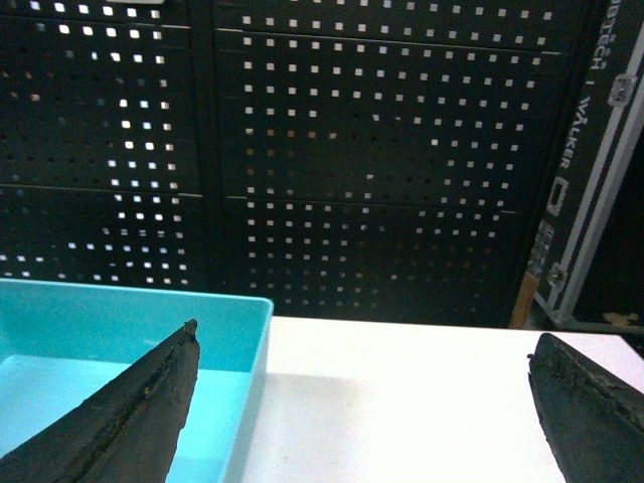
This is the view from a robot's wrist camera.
Estimate the real-world distance between the surface at (325, 64) and the surface at (144, 424).
It's about 681 millimetres.

Checking: how far is the surface at (144, 424) from my camera right now?
That's 76 millimetres.

closest to cam between the surface at (325, 64) and the surface at (160, 205)?
The surface at (325, 64), by the look of it.

Which is farther from the spot the photo was taken from, the surface at (450, 430) or the surface at (498, 262)?
the surface at (498, 262)

